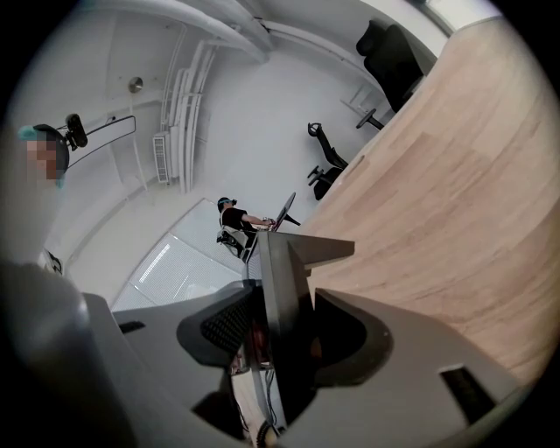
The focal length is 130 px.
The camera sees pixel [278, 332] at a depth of 7 centimeters.
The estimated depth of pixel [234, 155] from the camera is 211 centimeters.
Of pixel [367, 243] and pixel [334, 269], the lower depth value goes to pixel [367, 243].
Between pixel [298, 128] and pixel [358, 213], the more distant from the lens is pixel [298, 128].
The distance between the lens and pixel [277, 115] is 156 centimeters.
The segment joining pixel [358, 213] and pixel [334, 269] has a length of 12 centimeters.
